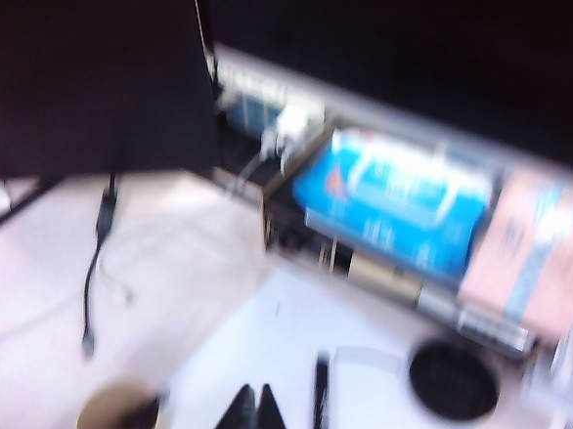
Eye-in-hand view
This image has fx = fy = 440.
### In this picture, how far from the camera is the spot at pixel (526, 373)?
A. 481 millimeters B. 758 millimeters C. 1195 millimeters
A

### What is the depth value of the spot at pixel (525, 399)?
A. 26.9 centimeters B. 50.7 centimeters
B

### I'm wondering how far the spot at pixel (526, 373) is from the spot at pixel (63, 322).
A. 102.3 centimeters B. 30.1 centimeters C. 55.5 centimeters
C

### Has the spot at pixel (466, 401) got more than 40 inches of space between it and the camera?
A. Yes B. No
B

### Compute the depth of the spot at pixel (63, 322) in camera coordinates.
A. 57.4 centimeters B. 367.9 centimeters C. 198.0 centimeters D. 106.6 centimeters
A

